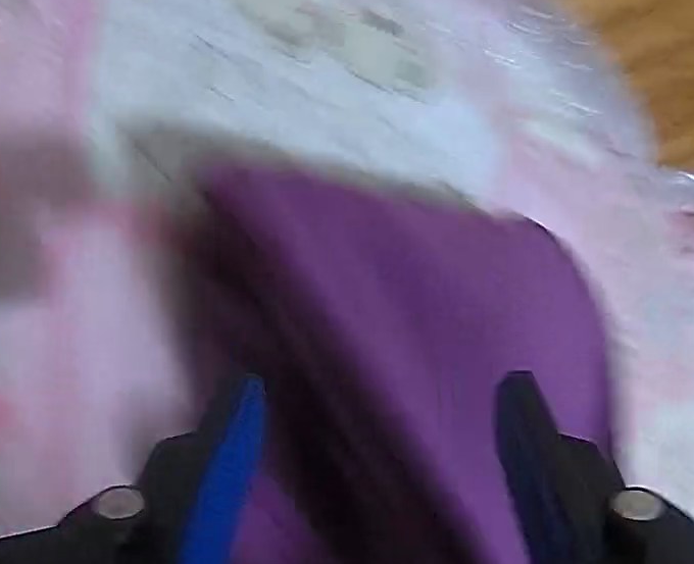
Prompt: Distance from camera to pixel (142,408): does it exceed 4.6 inches?
Response: yes

Prompt: Given pixel (670,121) and pixel (88,386), return the one closer to the camera. Answer in a sentence.
Response: Of pixel (88,386) and pixel (670,121), the one nearer the lens is pixel (88,386).

Prompt: Please report the distance between the lens and pixel (505,54). Answer in a sentence.
Response: Along the camera's viewing axis, pixel (505,54) is 16.4 inches out.

Prompt: Estimate the distance that separates pixel (134,181) and pixel (88,386). Answer in a sentence.
Response: Between pixel (134,181) and pixel (88,386), the distance is 2.5 inches.

Prompt: What's the range from the camera to pixel (454,35)? Answer in a sentence.
Response: The distance from the camera to pixel (454,35) is 14.4 inches.

Prompt: Answer this for the image: pixel (298,93) closer to the camera than pixel (134,181)?
Response: no

Prompt: Can you estimate how far pixel (142,408) is from pixel (454,35)? Answer in a sentence.
Response: The real-world distance between pixel (454,35) and pixel (142,408) is approximately 11.7 inches.

Prompt: If I drew a straight line from pixel (298,93) to pixel (670,121), how long would it be? Answer in a sentence.
Response: Going straight from pixel (298,93) to pixel (670,121) covers 22.7 inches.

